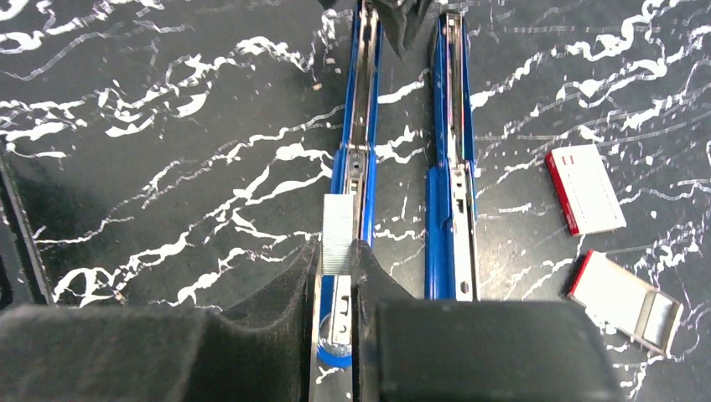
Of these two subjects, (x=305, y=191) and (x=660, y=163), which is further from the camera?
(x=660, y=163)

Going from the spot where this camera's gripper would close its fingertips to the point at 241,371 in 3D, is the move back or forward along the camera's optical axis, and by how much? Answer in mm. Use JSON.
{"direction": "back", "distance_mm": 99}

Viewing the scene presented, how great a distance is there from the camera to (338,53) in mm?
315

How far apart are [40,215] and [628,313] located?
1.391 ft

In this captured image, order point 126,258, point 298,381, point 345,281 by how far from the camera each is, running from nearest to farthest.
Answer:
point 298,381 < point 345,281 < point 126,258

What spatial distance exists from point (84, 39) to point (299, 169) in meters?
0.22

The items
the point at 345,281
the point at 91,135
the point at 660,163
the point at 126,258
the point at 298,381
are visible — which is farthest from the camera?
the point at 660,163

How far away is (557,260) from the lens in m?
0.27

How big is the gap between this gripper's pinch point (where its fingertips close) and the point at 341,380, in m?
0.13

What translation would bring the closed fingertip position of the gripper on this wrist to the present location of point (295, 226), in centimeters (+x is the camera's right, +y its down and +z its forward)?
(-3.6, -0.2, 11.5)

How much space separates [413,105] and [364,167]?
0.282ft

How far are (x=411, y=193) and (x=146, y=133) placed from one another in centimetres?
20.9

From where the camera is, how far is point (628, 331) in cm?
25.4

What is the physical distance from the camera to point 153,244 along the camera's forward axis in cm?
25.3

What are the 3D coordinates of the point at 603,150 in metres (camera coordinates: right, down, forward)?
(0.208, -0.046, 0.304)

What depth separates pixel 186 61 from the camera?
301 millimetres

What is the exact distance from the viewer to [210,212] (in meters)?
0.26

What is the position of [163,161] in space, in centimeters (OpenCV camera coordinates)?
(-14.5, -3.3, 27.2)

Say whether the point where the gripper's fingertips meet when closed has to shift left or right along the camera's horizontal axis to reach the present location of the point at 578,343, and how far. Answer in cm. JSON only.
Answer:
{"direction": "right", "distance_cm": 2.8}

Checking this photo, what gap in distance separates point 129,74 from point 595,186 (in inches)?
15.05

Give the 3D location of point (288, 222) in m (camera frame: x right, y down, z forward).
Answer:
(-0.050, 0.013, 0.265)

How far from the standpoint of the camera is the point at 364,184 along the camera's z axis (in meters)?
0.25

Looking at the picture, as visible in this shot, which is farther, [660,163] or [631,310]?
[660,163]

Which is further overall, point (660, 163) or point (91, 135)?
point (660, 163)

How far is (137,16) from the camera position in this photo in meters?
0.31

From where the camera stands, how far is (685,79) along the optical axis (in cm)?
33.5

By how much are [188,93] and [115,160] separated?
7.6 centimetres
